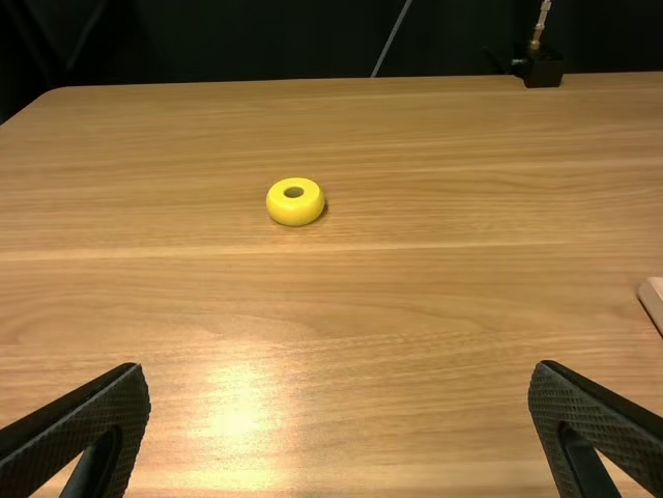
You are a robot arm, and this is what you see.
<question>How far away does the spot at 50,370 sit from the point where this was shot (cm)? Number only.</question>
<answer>24</answer>
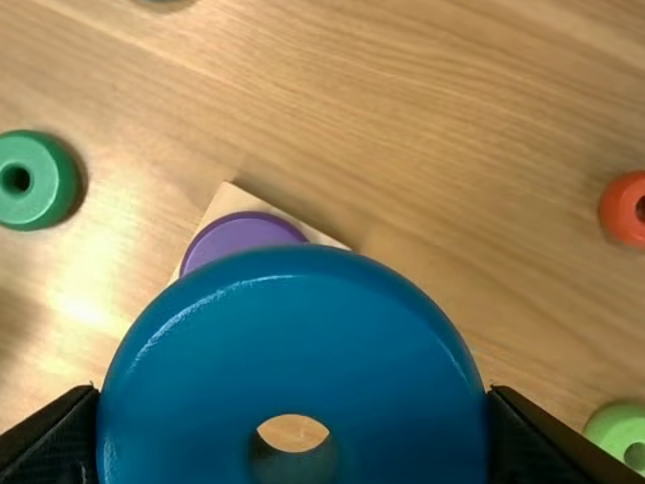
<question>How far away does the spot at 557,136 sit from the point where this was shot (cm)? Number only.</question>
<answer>32</answer>
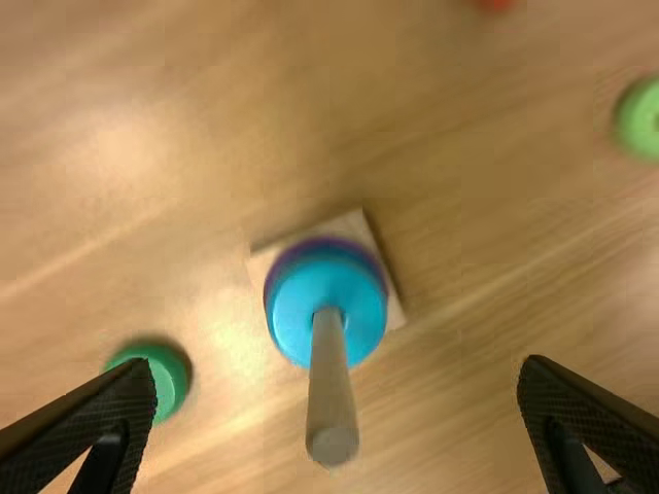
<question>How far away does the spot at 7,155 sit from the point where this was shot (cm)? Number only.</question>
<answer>27</answer>
